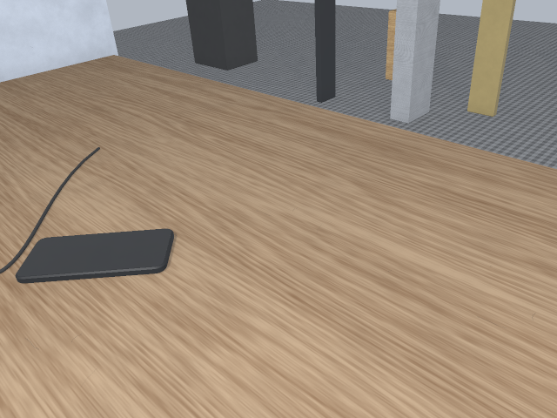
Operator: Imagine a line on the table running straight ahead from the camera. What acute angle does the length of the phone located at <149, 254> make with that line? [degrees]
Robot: 90
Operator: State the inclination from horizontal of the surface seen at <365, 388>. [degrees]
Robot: 0
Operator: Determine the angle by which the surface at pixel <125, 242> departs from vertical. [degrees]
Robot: 90
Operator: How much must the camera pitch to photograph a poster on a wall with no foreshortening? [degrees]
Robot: 31
